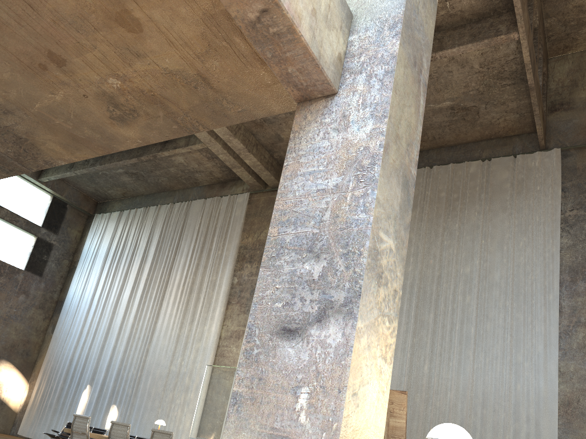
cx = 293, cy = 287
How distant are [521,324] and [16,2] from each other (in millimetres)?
9891

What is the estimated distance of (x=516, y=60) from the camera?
33.5 ft

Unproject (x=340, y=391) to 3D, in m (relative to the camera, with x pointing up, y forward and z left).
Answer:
(-0.54, 2.58, -0.24)

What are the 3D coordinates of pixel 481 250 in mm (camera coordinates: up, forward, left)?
(850, 11435, -4287)

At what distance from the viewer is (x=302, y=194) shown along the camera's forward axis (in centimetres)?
323

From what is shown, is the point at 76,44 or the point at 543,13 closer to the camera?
the point at 76,44

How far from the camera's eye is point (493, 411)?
1003 cm

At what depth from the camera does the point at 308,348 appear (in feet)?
9.10

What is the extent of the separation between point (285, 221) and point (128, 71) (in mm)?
2359

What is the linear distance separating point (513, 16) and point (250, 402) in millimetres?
9424

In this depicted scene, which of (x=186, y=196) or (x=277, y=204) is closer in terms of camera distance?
(x=277, y=204)

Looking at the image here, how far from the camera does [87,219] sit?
20519mm

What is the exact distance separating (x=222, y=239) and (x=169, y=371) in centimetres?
435

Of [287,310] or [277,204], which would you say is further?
[277,204]

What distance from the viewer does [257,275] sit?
48.4ft

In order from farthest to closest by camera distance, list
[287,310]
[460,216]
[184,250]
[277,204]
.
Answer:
1. [184,250]
2. [460,216]
3. [277,204]
4. [287,310]

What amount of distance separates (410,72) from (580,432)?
27.7ft

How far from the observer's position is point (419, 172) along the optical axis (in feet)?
42.9

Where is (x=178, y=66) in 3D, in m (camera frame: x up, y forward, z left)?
(1.86, 4.24, 0.97)

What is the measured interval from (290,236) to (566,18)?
39.4 feet

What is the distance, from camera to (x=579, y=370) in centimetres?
969

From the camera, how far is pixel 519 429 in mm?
9647

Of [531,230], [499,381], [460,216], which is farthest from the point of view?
[460,216]
